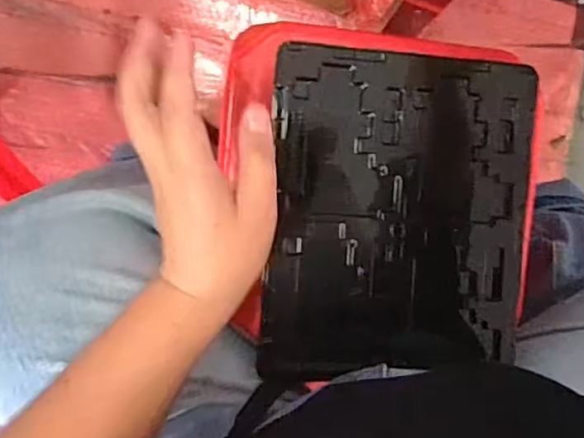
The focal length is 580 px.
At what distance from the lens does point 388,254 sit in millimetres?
480

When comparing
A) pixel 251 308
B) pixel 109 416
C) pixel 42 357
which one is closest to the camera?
pixel 109 416

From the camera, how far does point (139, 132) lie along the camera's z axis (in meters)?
0.321

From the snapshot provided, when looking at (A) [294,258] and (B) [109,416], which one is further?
(A) [294,258]

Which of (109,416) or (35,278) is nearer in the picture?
(109,416)

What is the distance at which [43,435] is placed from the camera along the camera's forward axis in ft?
1.064

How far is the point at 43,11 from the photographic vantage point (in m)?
0.988

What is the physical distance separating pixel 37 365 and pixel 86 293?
0.058 meters

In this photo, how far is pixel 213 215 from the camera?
0.327 meters

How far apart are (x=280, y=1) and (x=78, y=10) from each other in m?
0.322

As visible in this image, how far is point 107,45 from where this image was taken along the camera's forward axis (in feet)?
3.244

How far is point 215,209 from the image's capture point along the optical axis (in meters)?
0.326

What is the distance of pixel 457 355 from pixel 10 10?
0.900m

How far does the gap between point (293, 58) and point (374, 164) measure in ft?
0.352

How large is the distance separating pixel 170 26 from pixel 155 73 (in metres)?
0.711

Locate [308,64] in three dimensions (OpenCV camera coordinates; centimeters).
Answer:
(1.4, -12.4, 46.0)

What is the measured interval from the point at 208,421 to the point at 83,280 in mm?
143

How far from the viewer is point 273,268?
48.4cm

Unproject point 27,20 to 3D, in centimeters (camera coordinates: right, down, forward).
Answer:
(-41.6, -32.2, 99.6)

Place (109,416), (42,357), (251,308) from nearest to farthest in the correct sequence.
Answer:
(109,416) → (42,357) → (251,308)

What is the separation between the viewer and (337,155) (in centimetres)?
47.4

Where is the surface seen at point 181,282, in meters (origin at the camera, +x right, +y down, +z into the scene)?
(-0.059, 0.035, 0.339)
